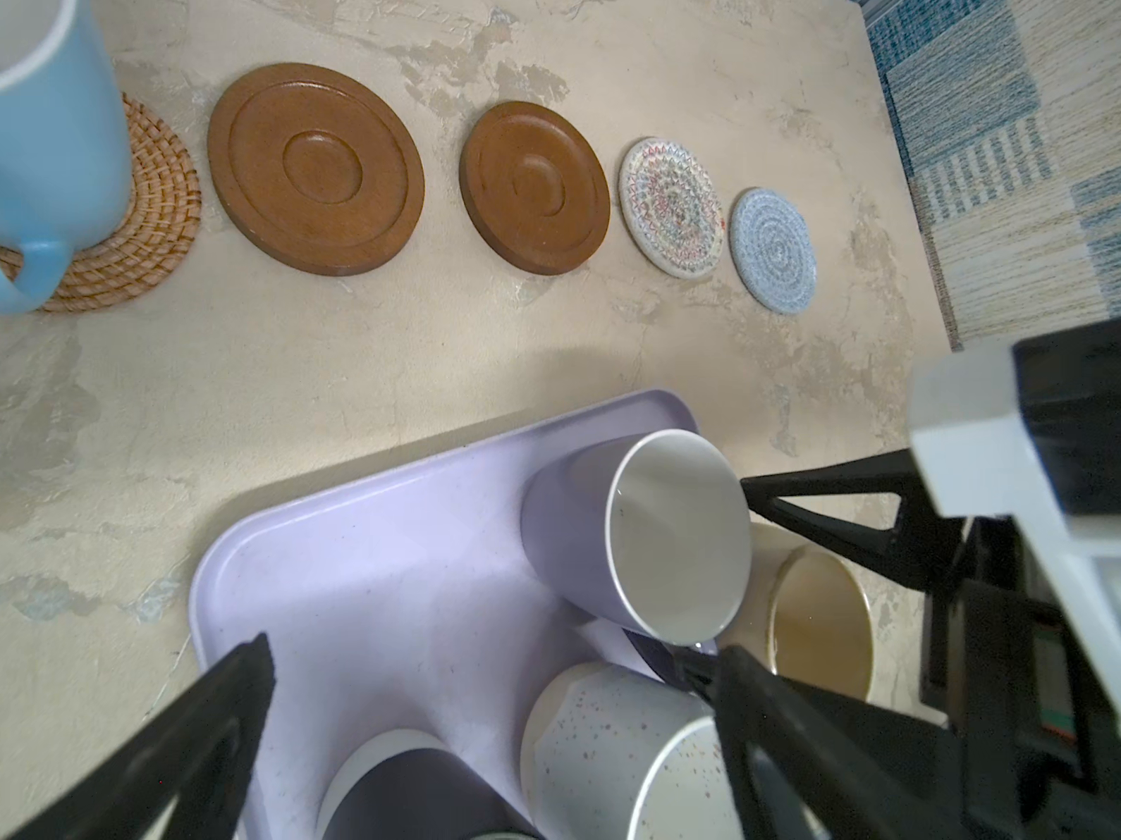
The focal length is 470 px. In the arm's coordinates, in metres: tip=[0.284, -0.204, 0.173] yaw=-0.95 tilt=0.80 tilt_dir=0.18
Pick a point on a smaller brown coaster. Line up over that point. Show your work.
Smaller brown coaster: pixel (532, 189)
Going straight down, the gripper lands at: (356, 589)
Offset right in the image ≈ 0.096 m
Offset up in the image ≈ 0.230 m
Image right, in the arm's axes = (cos(yaw), sin(yaw)) = (cos(-0.95), sin(-0.95)) = (0.582, -0.813)
Image up, in the arm's axes = (-sin(yaw), cos(yaw)) = (0.813, 0.582)
Move = offset right · image right + offset up · image up = 0.096 · (0.582, -0.813) + 0.230 · (0.813, 0.582) = (0.243, 0.056) m
Goal = tip + move = (0.284, -0.204) + (0.243, 0.056) = (0.527, -0.148) m
Distance to move = √(0.243² + 0.056²) = 0.249 m
Lined up before the move (within 0.02 m)? 0.249 ≥ 0.02, so no
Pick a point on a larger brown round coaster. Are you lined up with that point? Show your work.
Larger brown round coaster: pixel (317, 169)
Going straight down, the gripper lands at: (356, 589)
Offset right in the image ≈ -0.036 m
Offset up in the image ≈ 0.203 m
Image right, in the arm's axes = (cos(yaw), sin(yaw)) = (cos(-0.95), sin(-0.95)) = (0.582, -0.813)
Image up, in the arm's axes = (-sin(yaw), cos(yaw)) = (0.813, 0.582)
Move = offset right · image right + offset up · image up = -0.036 · (0.582, -0.813) + 0.203 · (0.813, 0.582) = (0.144, 0.147) m
Goal = tip + move = (0.284, -0.204) + (0.144, 0.147) = (0.428, -0.057) m
Distance to move = √(0.144² + 0.147²) = 0.206 m
Lined up (within 0.02 m)? 0.206 ≥ 0.02, so no
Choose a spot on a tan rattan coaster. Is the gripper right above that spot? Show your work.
Tan rattan coaster: pixel (155, 206)
Going straight down, the gripper lands at: (356, 589)
Offset right in the image ≈ -0.104 m
Offset up in the image ≈ 0.164 m
Image right, in the arm's axes = (cos(yaw), sin(yaw)) = (cos(-0.95), sin(-0.95)) = (0.582, -0.813)
Image up, in the arm's axes = (-sin(yaw), cos(yaw)) = (0.813, 0.582)
Move = offset right · image right + offset up · image up = -0.104 · (0.582, -0.813) + 0.164 · (0.813, 0.582) = (0.073, 0.180) m
Goal = tip + move = (0.284, -0.204) + (0.073, 0.180) = (0.357, -0.024) m
Distance to move = √(0.073² + 0.180²) = 0.194 m
Lined up (within 0.02 m)? 0.194 ≥ 0.02, so no
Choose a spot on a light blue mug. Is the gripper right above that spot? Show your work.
Light blue mug: pixel (8, 127)
Going straight down, the gripper lands at: (356, 589)
Offset right in the image ≈ -0.116 m
Offset up in the image ≈ 0.126 m
Image right, in the arm's axes = (cos(yaw), sin(yaw)) = (cos(-0.95), sin(-0.95)) = (0.582, -0.813)
Image up, in the arm's axes = (-sin(yaw), cos(yaw)) = (0.813, 0.582)
Move = offset right · image right + offset up · image up = -0.116 · (0.582, -0.813) + 0.126 · (0.813, 0.582) = (0.035, 0.168) m
Goal = tip + move = (0.284, -0.204) + (0.035, 0.168) = (0.319, -0.036) m
Distance to move = √(0.035² + 0.168²) = 0.172 m
Lined up (within 0.02 m)? 0.172 ≥ 0.02, so no
